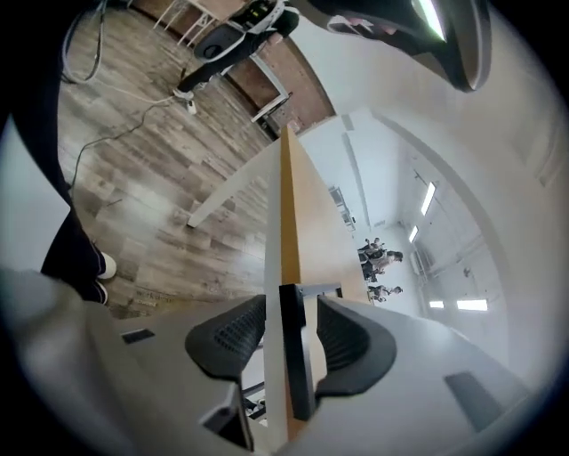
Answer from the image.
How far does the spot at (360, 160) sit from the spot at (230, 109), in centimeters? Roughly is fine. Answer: 339 centimeters
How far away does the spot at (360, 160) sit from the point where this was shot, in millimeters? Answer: 3268 millimeters
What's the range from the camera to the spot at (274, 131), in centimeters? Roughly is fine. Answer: 223 centimeters
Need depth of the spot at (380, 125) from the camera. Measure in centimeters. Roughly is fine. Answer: 234 centimeters
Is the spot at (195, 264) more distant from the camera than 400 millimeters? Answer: yes
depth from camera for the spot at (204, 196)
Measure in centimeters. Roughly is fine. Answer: 82 centimeters
